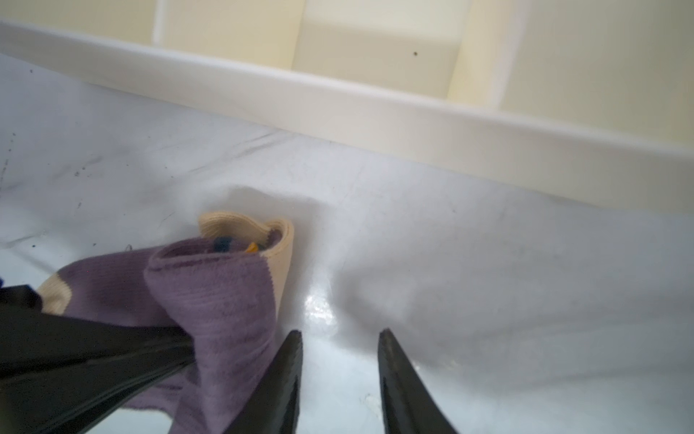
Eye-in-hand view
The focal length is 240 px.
What's the distance to point column 364, row 345 from the camera position? Tell me briefly.

About 11.5 centimeters from the camera.

Which is the more distant of point column 130, row 109 and point column 203, row 357? Tell me briefly.

Looks like point column 130, row 109.

Compare the depth of point column 57, row 255 and point column 595, row 272. Which is farther? Tell me briefly.

Point column 57, row 255 is the farther one.

Say the depth of point column 446, row 340. Tell me briefly.

Looks like 10.6 centimeters.

Camera distance of point column 309, row 153? Tell me briefly.

Estimated at 11.6 centimeters.

Please determine how far apart point column 364, row 345 and point column 203, row 357 are. Tell me briefly.

Around 6.8 centimeters.

